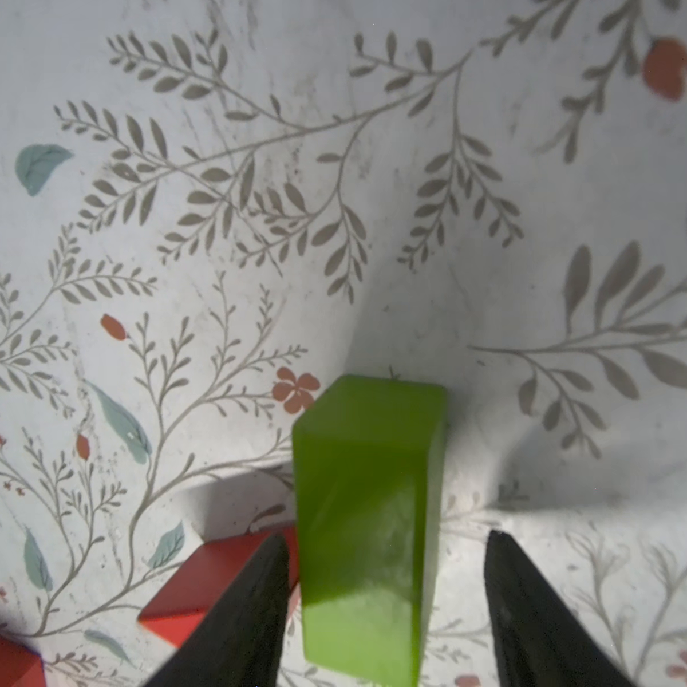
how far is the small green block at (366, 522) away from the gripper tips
Roughly 0.9 inches.
